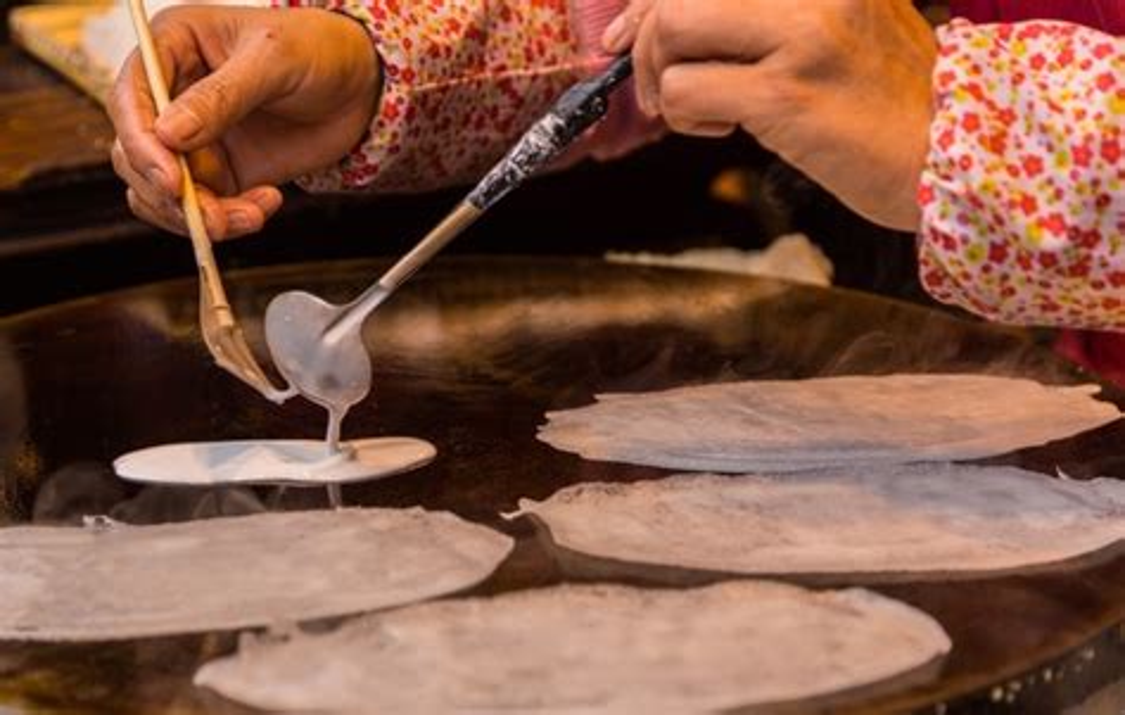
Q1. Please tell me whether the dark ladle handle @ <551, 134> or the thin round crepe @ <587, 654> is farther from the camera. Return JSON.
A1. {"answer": "dark ladle handle"}

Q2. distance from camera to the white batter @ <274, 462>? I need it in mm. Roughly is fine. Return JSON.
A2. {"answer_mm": 1168}

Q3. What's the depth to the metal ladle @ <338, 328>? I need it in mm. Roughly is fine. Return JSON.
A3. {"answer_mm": 1208}

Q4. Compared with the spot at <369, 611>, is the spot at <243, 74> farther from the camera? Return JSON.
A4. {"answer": true}

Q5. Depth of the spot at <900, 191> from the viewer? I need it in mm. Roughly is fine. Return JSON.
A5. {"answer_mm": 1093}

